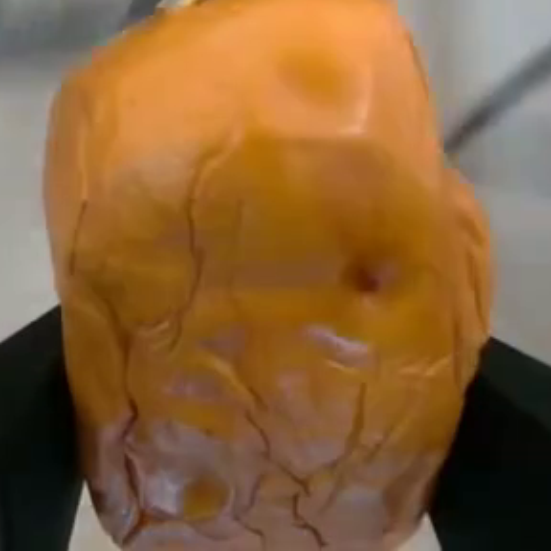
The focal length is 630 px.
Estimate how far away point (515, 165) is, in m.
0.382
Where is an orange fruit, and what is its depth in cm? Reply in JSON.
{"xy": [261, 266], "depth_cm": 6.6}
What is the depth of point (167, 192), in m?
0.065
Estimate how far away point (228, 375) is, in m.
0.068
